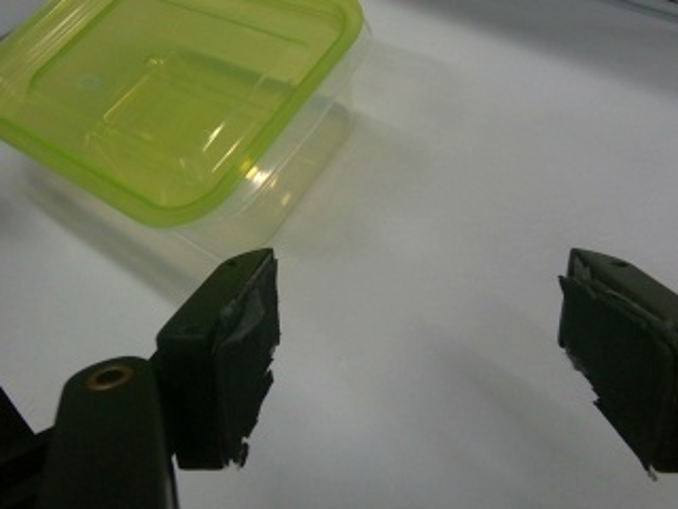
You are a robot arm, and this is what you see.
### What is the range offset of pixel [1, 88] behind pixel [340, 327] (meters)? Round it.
0.04 m

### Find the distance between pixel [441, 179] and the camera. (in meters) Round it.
0.18 m

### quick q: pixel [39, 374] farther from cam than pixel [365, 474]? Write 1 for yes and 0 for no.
1

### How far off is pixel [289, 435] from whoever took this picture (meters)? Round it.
0.15 m

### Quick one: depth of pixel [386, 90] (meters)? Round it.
0.21 m

